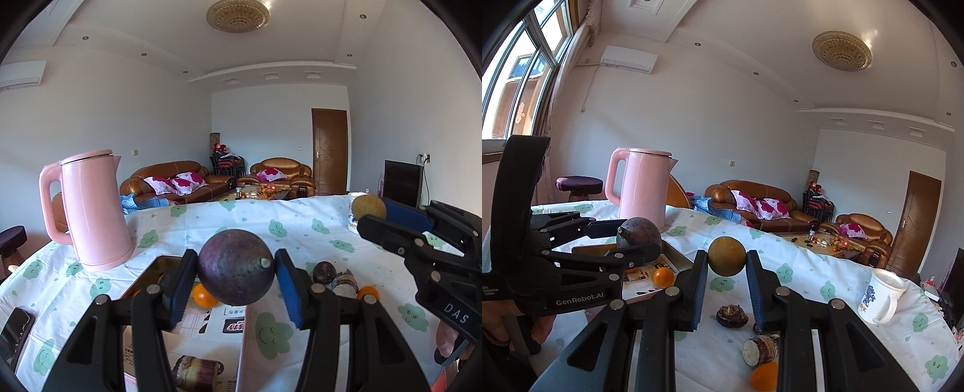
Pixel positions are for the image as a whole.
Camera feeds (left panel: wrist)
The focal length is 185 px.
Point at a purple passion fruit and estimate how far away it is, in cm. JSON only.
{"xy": [236, 267], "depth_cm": 9.5}
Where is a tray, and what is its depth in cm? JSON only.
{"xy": [144, 280], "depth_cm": 22.1}
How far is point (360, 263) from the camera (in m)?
0.28
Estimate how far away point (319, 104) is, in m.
3.58
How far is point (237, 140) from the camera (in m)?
4.49
